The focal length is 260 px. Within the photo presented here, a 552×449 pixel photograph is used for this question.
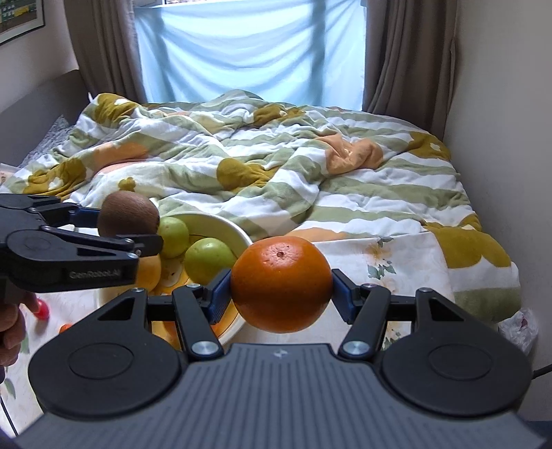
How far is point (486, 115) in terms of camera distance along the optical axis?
641 mm

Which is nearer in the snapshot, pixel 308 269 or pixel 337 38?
pixel 308 269

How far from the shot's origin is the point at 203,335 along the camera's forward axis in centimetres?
6.3

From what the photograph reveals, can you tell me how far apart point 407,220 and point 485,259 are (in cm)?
20.4

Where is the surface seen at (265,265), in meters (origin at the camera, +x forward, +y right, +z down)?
(0.115, -0.006, 0.023)

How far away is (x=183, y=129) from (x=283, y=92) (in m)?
0.68

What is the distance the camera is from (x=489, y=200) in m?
0.66

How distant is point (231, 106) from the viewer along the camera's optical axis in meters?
1.02

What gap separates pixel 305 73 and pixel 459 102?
780 mm

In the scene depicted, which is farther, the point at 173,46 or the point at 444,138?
the point at 173,46

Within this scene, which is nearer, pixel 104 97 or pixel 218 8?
pixel 104 97

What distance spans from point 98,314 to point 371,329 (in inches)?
3.35

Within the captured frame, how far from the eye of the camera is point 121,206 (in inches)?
7.04

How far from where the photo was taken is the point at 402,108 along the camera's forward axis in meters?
1.08

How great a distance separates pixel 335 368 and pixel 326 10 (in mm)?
1382

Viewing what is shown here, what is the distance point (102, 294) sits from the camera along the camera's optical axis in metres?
0.23

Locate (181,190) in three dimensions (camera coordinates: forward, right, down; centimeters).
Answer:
(68.2, -27.3, -6.7)

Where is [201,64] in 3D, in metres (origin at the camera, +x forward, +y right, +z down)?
(1.214, -0.434, -0.832)

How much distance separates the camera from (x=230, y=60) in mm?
1191

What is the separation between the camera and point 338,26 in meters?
1.00

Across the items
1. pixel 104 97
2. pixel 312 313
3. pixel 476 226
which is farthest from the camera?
pixel 104 97

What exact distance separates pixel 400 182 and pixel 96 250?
72.6 cm

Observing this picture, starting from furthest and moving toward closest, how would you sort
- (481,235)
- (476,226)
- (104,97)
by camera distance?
1. (104,97)
2. (476,226)
3. (481,235)
